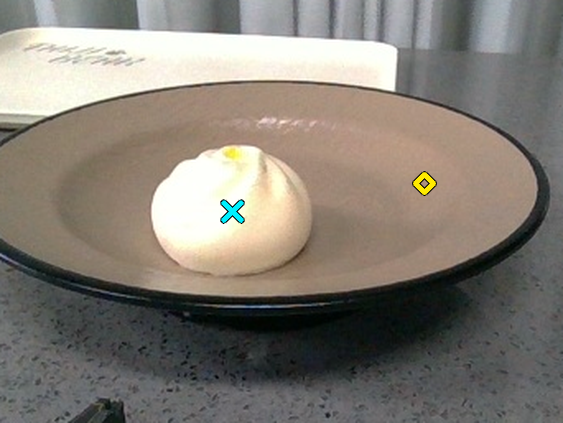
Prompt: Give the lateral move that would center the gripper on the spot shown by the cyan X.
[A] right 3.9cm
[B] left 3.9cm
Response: [B]

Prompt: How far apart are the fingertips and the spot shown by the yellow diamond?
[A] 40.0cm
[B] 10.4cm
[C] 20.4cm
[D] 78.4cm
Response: [C]

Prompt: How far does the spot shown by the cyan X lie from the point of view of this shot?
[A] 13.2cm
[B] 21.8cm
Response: [B]

